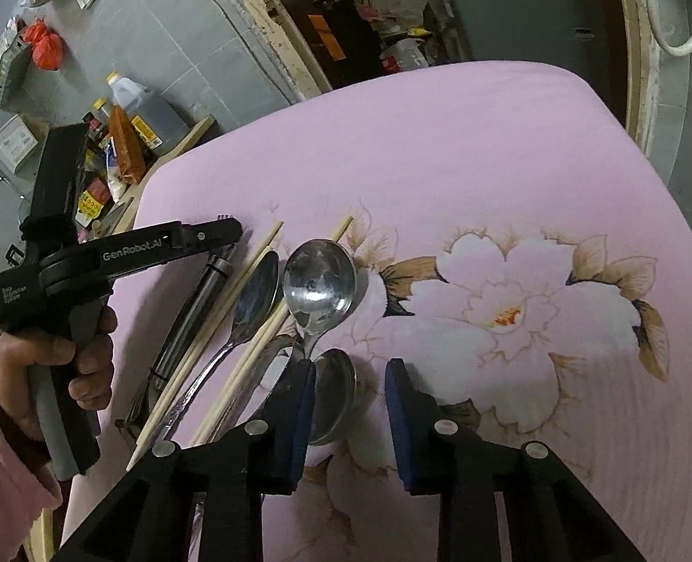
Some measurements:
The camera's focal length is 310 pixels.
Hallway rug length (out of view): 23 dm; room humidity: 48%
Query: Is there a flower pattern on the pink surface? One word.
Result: Yes
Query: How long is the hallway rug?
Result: 23 dm
Query: Looking at this photo, what's the depth of the cloth-covered table at <495, 152>? Tell me briefly.
Result: Its depth is about 6.1 inches.
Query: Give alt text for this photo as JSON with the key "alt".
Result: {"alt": "Black grippers over spoons and chopsticks on a pink floral tablecloth"}
Query: How far apart, point to point, are the surface at <383, 500> and the surface at <413, 332>? Tell me briefly.
Result: About 2.7 inches.
Query: How far off is the cloth-covered table at <495, 152> from the surface at <335, 178>? Tell me briefly.
Result: Around 4.2 inches, point to point.
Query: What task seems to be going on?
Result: Picking up or sorting utensils
